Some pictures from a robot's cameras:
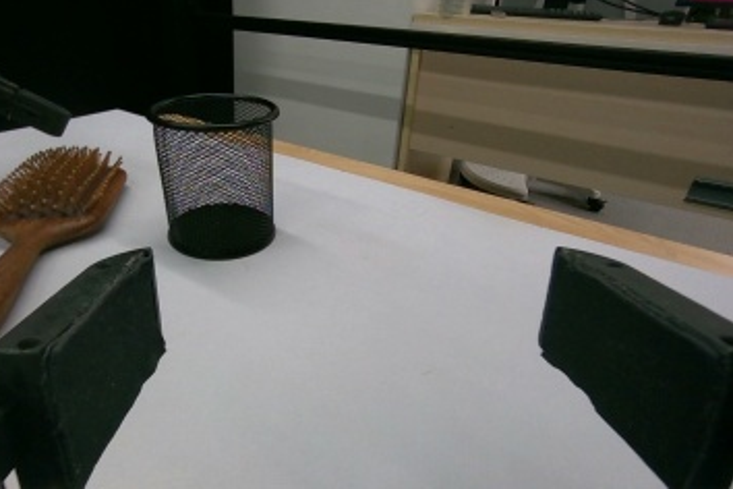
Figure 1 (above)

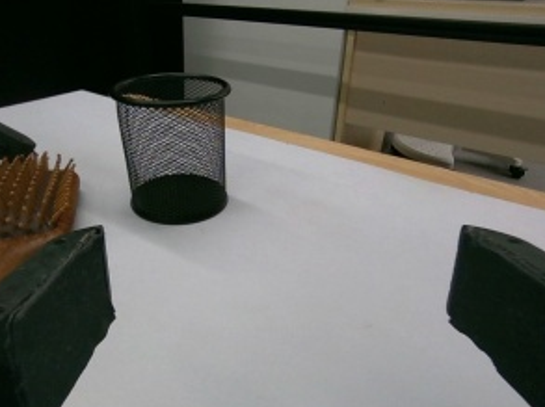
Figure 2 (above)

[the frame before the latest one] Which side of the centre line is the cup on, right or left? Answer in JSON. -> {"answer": "left"}
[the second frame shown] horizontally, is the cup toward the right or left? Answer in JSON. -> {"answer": "left"}
